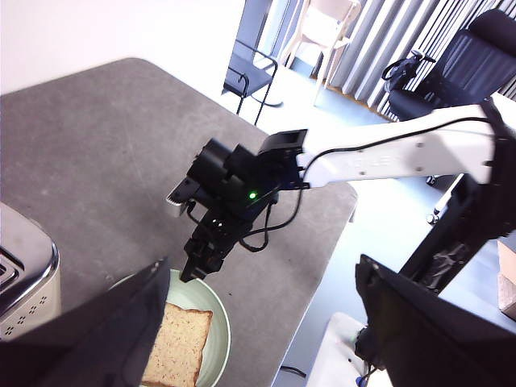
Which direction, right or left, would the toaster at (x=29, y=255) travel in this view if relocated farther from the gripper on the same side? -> Left.
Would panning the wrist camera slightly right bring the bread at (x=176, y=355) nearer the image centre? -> No.
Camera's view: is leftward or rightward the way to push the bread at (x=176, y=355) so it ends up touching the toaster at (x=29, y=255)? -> Leftward.
